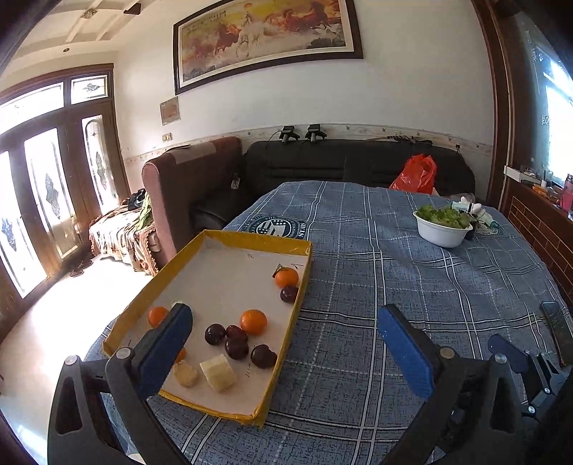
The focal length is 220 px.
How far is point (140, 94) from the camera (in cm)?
190.9
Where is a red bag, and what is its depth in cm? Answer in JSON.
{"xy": [416, 176], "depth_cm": 101.6}
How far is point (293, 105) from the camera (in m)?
1.622
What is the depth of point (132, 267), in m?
1.751
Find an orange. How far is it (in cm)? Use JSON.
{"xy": [253, 320], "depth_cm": 26.7}
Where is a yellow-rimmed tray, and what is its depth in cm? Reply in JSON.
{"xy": [221, 275], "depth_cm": 38.2}
